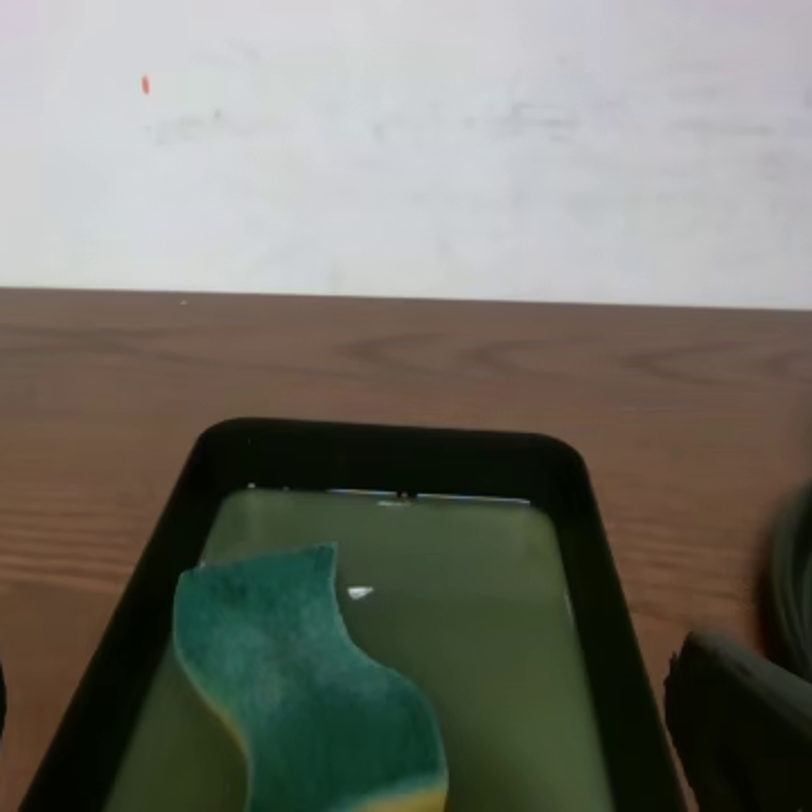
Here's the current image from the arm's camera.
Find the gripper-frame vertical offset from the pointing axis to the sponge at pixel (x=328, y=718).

down 12.5 centimetres

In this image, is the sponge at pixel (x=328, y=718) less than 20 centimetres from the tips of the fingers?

yep

